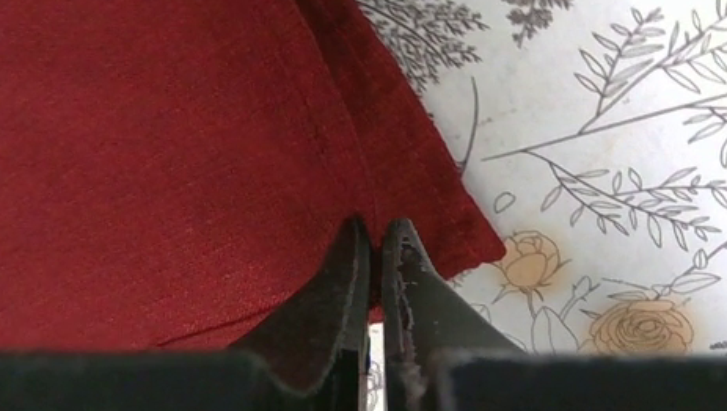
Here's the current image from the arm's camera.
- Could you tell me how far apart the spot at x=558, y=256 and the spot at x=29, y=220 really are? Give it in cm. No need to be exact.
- roughly 14 centimetres
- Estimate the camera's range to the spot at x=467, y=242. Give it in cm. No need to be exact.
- roughly 18 centimetres
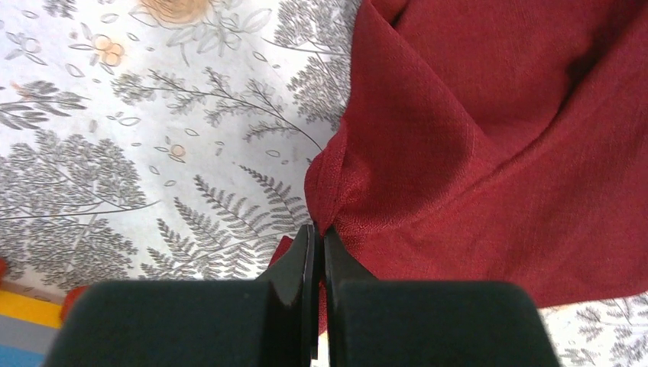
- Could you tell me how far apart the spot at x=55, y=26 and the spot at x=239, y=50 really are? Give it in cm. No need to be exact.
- roughly 10 centimetres
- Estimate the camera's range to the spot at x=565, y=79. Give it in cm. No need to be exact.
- roughly 22 centimetres
